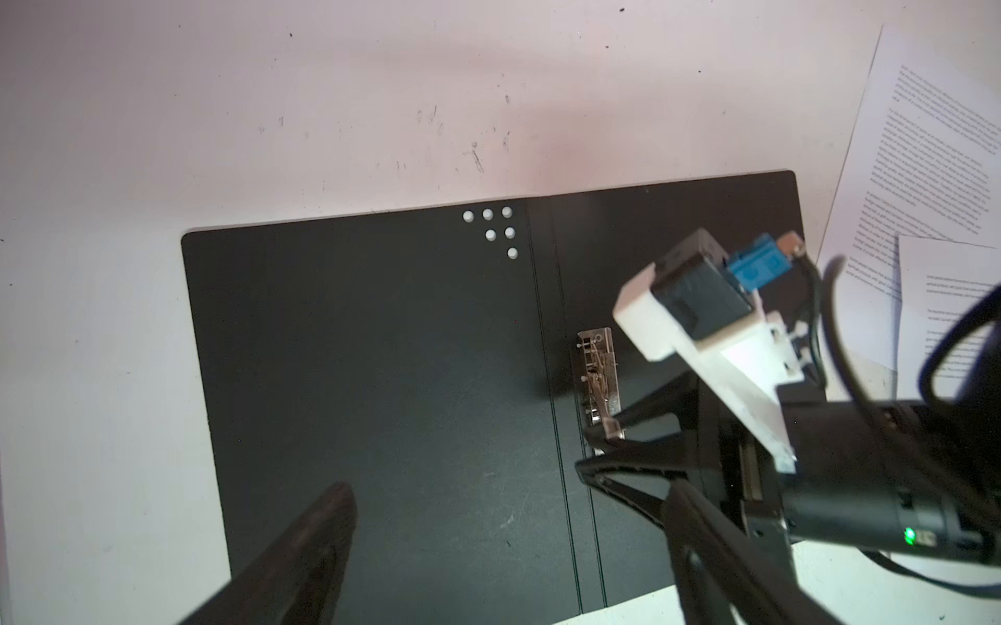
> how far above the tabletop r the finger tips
~17 centimeters.
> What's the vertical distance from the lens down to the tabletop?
~26 centimeters.
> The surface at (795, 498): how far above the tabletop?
~14 centimeters.
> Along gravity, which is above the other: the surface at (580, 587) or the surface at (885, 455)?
The surface at (885, 455).
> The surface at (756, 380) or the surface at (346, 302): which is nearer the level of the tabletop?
The surface at (346, 302).
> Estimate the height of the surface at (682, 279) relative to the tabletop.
~14 centimeters.
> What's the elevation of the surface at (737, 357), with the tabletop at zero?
~14 centimeters.
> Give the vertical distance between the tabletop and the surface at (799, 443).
~14 centimeters.
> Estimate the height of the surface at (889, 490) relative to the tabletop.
~16 centimeters.
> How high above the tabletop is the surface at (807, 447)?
~14 centimeters.
